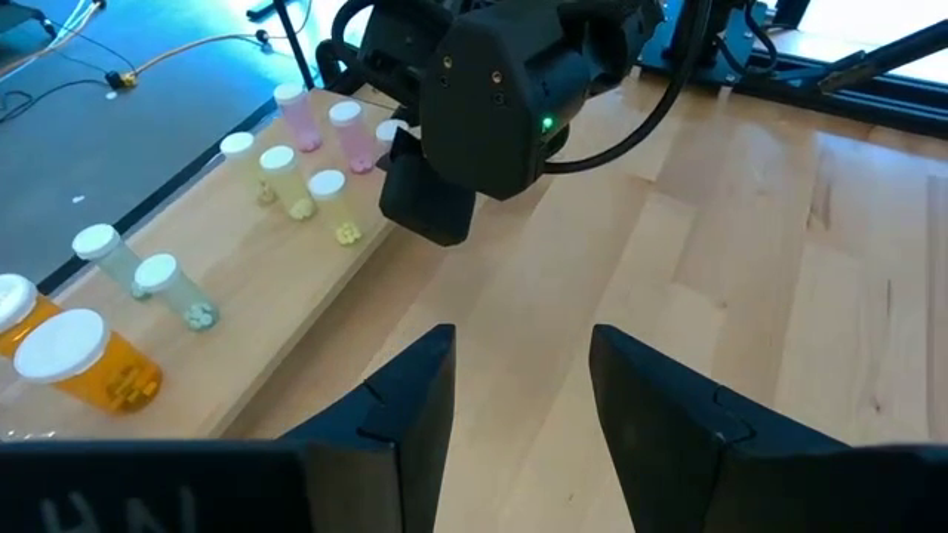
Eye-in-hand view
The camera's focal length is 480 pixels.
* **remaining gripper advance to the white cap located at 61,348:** 14.1 centimeters
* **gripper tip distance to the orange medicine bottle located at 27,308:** 34.6 centimeters
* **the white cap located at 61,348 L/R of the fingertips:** left
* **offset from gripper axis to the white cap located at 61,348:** left by 24.8 centimeters, then down by 7.8 centimeters
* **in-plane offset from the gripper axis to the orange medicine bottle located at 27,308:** left by 29.2 centimeters, then down by 6.8 centimeters
